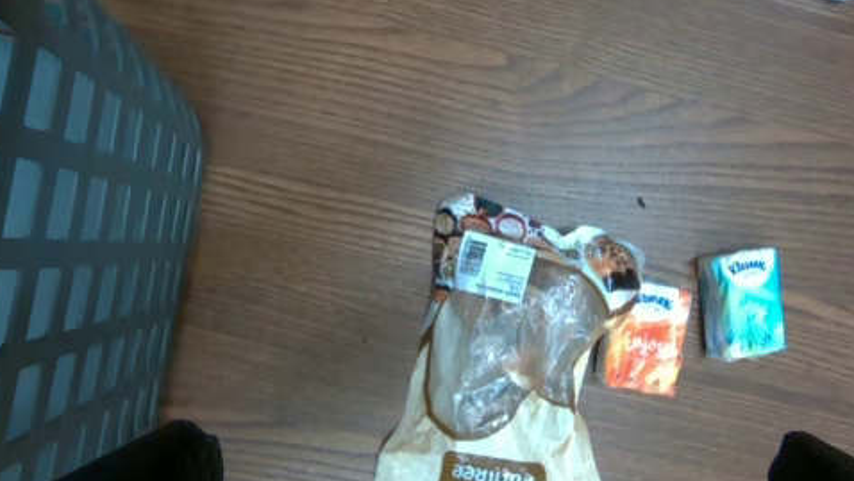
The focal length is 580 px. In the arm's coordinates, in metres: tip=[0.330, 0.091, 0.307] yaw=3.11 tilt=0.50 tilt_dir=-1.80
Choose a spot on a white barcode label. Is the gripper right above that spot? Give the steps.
White barcode label: at (493, 265)
Where the gripper would land: (441, 317)
Offset right in the image ≈ 0.033 m
Offset up in the image ≈ 0.034 m
Image right, in the arm's axes = (cos(yaw), sin(yaw)) = (cos(3.11), sin(3.11)) = (-1.000, 0.032)
Image up, in the arm's axes = (-sin(yaw), cos(yaw)) = (-0.032, -1.000)
Move = offset right · image right + offset up · image up = 0.033 · (-1.000, 0.032) + 0.034 · (-0.032, -1.000) = (-0.034, -0.033) m
Target = tip + move = (0.330, 0.091) + (-0.034, -0.033) = (0.296, 0.058) m
Distance to move = √((-0.034)² + (-0.033)²) = 0.047 m
Lined up (within 0.02 m)? 0.047 ≥ 0.02, so no
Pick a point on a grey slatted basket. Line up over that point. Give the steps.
Grey slatted basket: at (61, 151)
Where the gripper would land: (441, 317)
Offset right in the image ≈ -0.143 m
Offset up in the image ≈ 0.073 m
Image right, in the arm's axes = (cos(yaw), sin(yaw)) = (cos(3.11), sin(3.11)) = (-1.000, 0.032)
Image up, in the arm's axes = (-sin(yaw), cos(yaw)) = (-0.032, -1.000)
Move = offset right · image right + offset up · image up = -0.143 · (-1.000, 0.032) + 0.073 · (-0.032, -1.000) = (0.141, -0.078) m
Target = tip + move = (0.330, 0.091) + (0.141, -0.078) = (0.471, 0.013) m
Distance to move = √(0.141² + (-0.078)²) = 0.161 m
Lined up before the move (within 0.02 m)? 0.161 ≥ 0.02, so no
